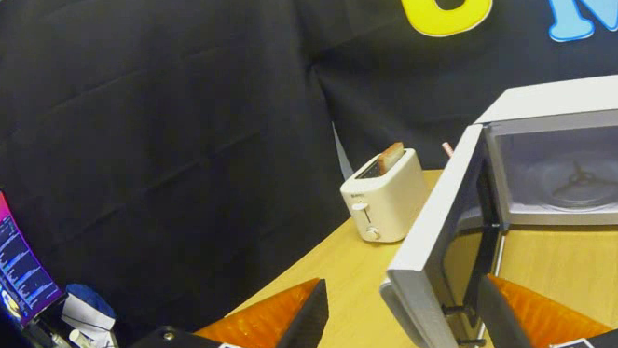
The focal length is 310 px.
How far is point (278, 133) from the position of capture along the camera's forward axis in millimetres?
1036

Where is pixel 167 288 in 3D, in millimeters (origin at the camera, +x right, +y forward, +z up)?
(-491, 855, -411)

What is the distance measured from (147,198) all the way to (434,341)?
873 millimetres

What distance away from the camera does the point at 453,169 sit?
313mm

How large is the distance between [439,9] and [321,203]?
2.746 feet

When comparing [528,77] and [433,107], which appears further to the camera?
[433,107]

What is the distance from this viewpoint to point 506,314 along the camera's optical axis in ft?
0.287

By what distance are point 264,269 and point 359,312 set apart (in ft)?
1.955

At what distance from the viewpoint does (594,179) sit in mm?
374

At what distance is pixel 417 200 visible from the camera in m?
0.648

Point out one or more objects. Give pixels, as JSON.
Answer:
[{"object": "white microwave", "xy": [599, 151]}]

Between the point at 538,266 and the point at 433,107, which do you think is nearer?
the point at 538,266

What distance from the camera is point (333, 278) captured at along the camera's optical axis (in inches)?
24.08

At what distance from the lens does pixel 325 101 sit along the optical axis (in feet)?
3.710

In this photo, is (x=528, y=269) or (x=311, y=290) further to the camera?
(x=528, y=269)

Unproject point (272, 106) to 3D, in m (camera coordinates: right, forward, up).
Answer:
(-0.133, 1.023, 0.256)

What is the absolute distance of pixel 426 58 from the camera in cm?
76.0

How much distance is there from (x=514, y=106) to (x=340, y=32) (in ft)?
2.340
